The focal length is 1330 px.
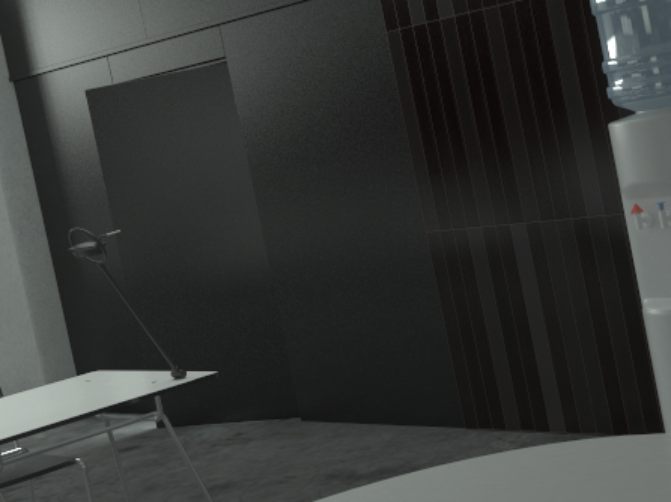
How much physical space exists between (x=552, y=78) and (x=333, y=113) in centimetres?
124

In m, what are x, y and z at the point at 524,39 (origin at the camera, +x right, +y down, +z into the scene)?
(0.74, -0.83, 5.20)

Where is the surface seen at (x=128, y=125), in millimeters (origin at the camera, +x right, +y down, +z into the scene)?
(-1057, -644, 6834)

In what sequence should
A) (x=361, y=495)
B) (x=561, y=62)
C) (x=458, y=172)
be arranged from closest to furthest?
(x=361, y=495) → (x=561, y=62) → (x=458, y=172)

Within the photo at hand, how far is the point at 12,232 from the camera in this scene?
25.3ft

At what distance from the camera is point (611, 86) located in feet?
14.7

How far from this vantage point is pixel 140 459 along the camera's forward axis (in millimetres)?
6394

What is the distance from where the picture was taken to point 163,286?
691 cm

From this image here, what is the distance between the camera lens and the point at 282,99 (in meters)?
6.25

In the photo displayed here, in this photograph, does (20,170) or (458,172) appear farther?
(20,170)

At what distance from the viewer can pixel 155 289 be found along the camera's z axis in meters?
6.93

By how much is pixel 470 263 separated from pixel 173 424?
217 centimetres

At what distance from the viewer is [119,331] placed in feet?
24.8

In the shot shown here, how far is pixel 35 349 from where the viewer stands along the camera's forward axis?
780 centimetres

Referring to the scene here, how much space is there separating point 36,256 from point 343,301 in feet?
7.83

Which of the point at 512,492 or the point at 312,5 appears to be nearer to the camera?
the point at 512,492

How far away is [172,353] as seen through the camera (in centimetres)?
696

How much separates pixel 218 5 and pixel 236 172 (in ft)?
2.71

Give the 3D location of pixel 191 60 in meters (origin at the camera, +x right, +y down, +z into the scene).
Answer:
(-0.72, -0.95, 6.65)

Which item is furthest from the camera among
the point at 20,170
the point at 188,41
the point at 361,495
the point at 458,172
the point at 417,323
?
the point at 20,170

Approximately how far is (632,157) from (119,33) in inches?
135

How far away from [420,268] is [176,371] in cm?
177
